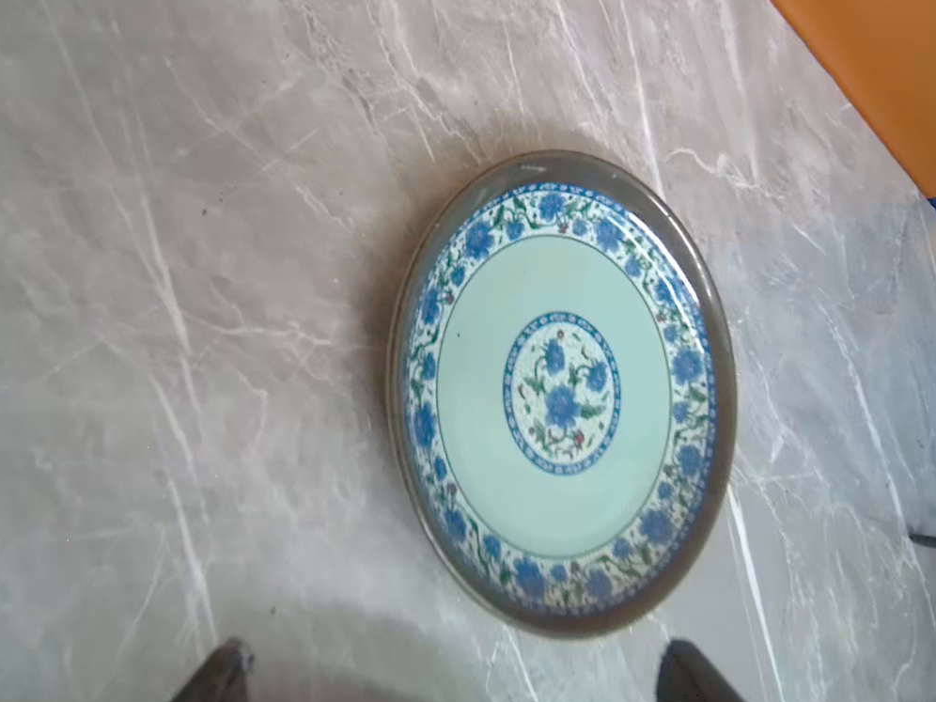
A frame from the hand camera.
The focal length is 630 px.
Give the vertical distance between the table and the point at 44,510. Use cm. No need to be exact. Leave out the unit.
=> 0
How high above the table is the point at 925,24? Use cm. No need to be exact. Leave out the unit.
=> 4
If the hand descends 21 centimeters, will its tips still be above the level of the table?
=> Nope
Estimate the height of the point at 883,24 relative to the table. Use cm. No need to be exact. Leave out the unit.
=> 2
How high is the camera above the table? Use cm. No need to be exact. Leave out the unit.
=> 18
